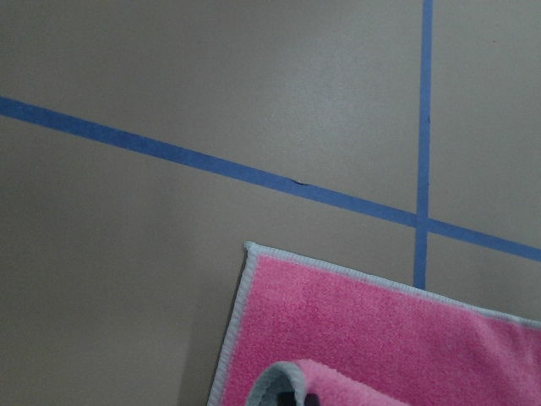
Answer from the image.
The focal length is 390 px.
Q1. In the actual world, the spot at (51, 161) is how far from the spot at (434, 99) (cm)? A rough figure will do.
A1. About 27cm, straight-line.

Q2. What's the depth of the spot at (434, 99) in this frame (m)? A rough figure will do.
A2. About 0.31m from the camera.

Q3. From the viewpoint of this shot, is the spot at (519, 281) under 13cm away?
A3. no

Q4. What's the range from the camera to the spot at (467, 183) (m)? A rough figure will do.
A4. It's 0.30m away.

